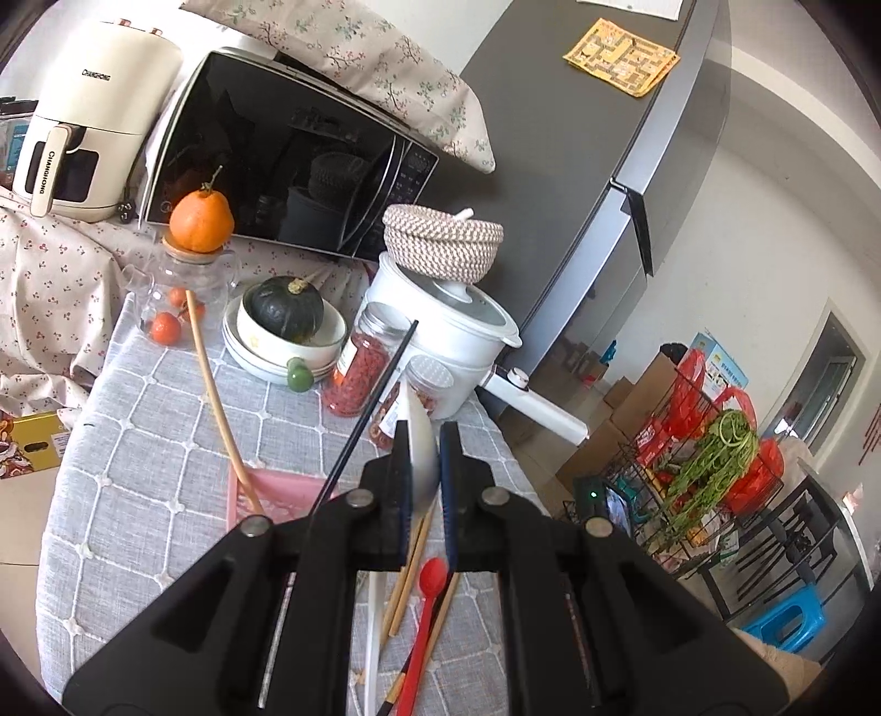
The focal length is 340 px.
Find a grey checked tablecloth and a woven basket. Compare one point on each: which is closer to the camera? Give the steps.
Grey checked tablecloth: at (166, 441), depth ≈ 24.6 cm
Woven basket: at (444, 237), depth ≈ 40.7 cm
Comparison: 24.6 < 40.7
Closer: grey checked tablecloth
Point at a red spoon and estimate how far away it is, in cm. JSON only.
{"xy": [427, 601], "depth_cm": 25.0}
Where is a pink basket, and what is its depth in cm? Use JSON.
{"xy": [281, 493], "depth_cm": 20.2}
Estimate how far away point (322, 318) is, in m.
0.442
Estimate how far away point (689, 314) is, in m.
2.167
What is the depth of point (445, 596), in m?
0.264
